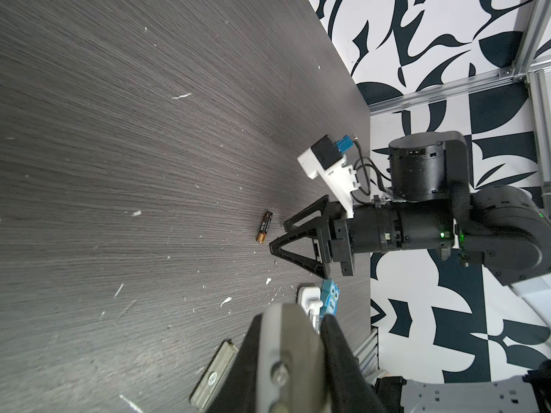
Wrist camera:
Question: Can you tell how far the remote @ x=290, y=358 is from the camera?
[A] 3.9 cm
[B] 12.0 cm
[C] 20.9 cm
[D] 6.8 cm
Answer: D

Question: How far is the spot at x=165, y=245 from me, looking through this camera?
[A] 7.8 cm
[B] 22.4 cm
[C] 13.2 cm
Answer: B

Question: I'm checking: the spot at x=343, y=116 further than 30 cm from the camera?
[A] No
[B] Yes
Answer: B

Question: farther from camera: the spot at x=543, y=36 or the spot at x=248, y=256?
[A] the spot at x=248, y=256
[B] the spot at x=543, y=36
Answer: B

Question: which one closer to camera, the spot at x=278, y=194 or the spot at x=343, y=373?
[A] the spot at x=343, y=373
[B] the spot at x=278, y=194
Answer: A

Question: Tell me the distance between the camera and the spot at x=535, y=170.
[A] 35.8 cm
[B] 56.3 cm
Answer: B

